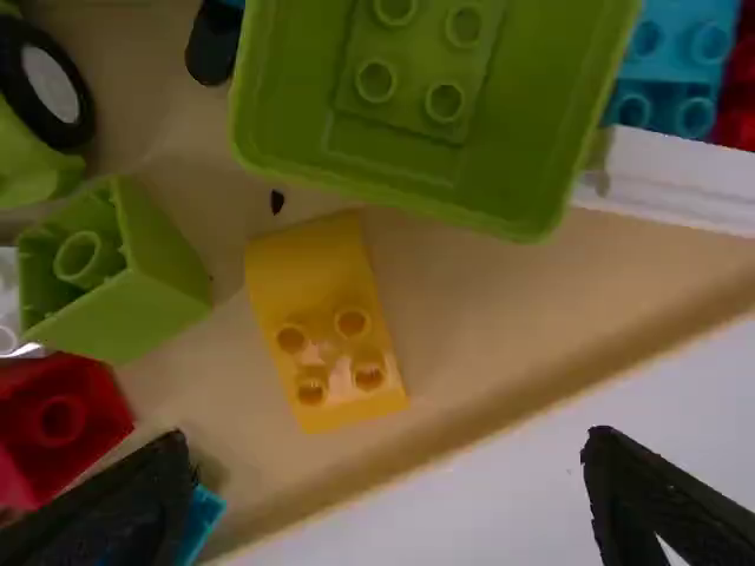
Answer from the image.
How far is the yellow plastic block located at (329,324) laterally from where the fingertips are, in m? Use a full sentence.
Measured left/right from the fingertips, the yellow plastic block located at (329,324) sits 0.016 m left.
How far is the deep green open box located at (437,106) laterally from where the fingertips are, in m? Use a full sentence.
Measured left/right from the fingertips, the deep green open box located at (437,106) sits 0.011 m right.
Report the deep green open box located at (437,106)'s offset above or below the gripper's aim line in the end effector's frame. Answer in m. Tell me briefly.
It's 0.064 m up.
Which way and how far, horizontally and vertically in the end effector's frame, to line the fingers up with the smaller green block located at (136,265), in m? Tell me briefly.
The gripper should go 0.056 m left and 0.032 m up.
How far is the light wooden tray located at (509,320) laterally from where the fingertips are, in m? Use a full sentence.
Measured left/right from the fingertips, the light wooden tray located at (509,320) sits 0.038 m right.
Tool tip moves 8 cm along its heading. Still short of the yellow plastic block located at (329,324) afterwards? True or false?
False
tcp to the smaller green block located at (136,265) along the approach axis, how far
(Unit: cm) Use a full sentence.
Measured along the approach axis, the fingertips are short of the smaller green block located at (136,265) by 2.3 cm.
